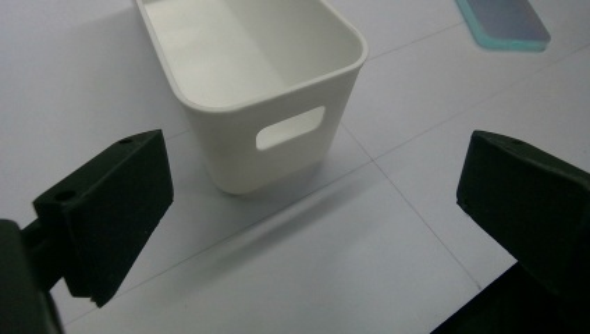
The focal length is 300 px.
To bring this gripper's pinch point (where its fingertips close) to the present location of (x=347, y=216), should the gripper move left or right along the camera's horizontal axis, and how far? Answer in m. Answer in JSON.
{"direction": "right", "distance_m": 0.030}

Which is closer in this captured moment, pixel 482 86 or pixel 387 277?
pixel 387 277

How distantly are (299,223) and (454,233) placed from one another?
105mm

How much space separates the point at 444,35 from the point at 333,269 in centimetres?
27.7

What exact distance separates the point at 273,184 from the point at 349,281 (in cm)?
8.1

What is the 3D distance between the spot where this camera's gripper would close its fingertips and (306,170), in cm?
11.4

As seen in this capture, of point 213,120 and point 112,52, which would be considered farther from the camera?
point 112,52

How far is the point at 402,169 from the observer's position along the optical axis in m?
0.227

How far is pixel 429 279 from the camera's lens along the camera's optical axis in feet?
0.610

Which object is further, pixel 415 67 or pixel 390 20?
pixel 390 20

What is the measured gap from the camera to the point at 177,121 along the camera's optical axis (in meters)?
0.238

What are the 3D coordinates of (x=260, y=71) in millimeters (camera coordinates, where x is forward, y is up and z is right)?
(270, 86, -31)

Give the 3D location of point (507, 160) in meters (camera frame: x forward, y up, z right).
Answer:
(0.074, 0.002, 0.053)

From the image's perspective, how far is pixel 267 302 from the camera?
173mm

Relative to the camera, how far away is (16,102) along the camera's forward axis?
0.238m

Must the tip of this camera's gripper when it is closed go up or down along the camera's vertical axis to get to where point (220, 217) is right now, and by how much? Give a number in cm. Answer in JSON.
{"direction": "down", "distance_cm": 3.8}

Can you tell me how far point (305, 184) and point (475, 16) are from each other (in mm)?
294

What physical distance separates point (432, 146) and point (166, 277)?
0.211 metres

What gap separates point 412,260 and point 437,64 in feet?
0.654

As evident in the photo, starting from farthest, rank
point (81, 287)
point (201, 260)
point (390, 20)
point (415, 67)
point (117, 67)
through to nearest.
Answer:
point (390, 20) → point (415, 67) → point (117, 67) → point (201, 260) → point (81, 287)

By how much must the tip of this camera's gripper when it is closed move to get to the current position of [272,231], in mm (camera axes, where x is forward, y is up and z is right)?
(88, -46, -20)

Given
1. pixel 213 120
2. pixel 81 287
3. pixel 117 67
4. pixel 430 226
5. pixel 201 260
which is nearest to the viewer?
pixel 81 287

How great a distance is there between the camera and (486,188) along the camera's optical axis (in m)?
0.082

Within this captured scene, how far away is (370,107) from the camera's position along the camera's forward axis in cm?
25.8

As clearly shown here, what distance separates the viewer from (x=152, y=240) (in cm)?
18.8

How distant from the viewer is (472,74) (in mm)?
288

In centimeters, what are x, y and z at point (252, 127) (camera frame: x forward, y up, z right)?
(14.1, 1.9, -2.0)
